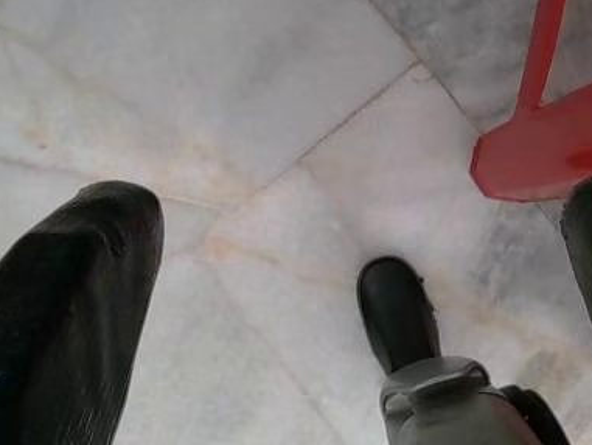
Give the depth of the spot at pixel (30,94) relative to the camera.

approximately 686 millimetres

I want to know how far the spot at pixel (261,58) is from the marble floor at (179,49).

approximately 89 millimetres

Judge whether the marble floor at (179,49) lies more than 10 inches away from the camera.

yes

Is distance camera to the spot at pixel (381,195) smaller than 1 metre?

yes

